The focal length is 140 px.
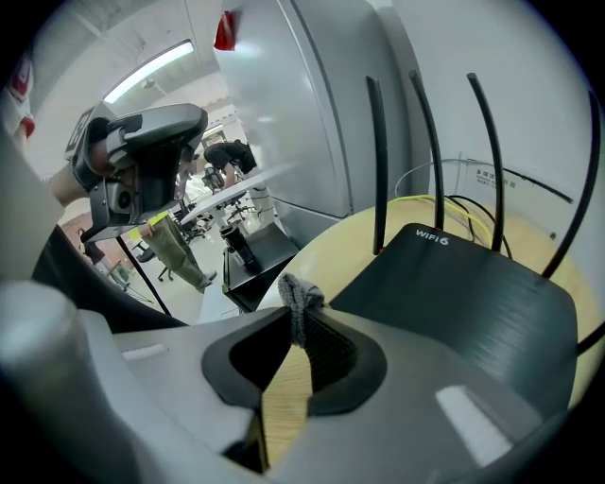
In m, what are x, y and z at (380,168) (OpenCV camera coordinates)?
(0.076, -0.066, 0.118)

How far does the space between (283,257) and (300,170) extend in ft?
1.17

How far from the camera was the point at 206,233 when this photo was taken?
8.664 ft

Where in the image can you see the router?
(462, 302)

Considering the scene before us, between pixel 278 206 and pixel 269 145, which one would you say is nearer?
pixel 269 145

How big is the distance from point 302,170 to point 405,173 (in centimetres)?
47.0

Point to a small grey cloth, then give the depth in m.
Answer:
[301,292], 0.105 m

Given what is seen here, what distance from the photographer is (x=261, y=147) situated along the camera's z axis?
48.7cm

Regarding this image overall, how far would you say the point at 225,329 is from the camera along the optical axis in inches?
2.50

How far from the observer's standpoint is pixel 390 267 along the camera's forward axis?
118 millimetres

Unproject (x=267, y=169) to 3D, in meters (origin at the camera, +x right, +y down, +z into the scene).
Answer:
(-0.138, -0.285, 0.554)

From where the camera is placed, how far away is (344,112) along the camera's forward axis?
24.1cm

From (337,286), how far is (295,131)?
34.6cm

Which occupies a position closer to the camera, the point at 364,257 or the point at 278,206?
the point at 364,257

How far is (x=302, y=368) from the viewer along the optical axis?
0.347ft

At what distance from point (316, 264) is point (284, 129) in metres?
0.35

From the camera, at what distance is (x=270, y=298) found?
0.604ft

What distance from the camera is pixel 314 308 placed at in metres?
0.10

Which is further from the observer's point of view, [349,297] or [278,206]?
[278,206]

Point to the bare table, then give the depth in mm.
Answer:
(341, 261), 199 mm
